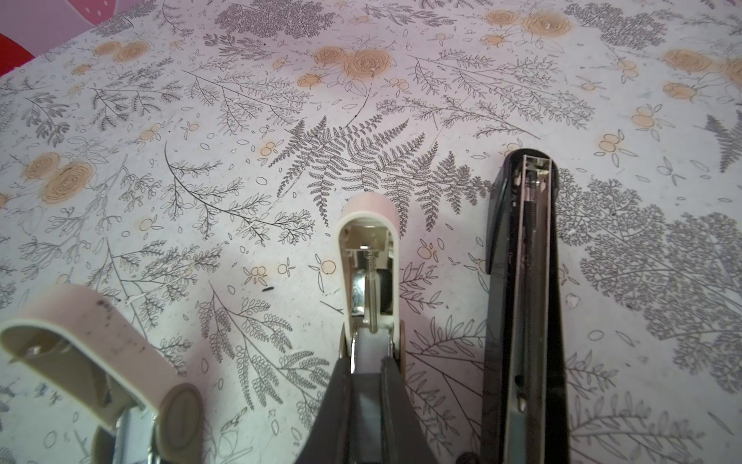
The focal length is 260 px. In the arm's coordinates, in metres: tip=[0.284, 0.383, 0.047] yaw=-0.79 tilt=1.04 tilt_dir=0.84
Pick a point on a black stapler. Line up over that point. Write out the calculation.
Black stapler: at (522, 281)
Spot straight below the gripper: (363, 373)
Gap right in the image: about 0.068 m
Gap up in the image: about 0.033 m
Image right, in the arm's axes = (cos(yaw), sin(yaw)) = (cos(-0.79), sin(-0.79)) = (0.704, -0.710)
Image up, in the arm's axes = (-sin(yaw), cos(yaw)) = (0.710, 0.704)
Move = gap right * image right + gap up * image up = 0.068 * (0.704, -0.710) + 0.033 * (0.710, 0.704) = (0.071, -0.025) m
New position = tip + move = (0.284, 0.383) + (0.071, -0.025) = (0.355, 0.358) m
Length of the move = sqrt(0.071^2 + (-0.025)^2) = 0.075 m
Lined up before moving (within 0.02 m)? 0.075 >= 0.02, so no
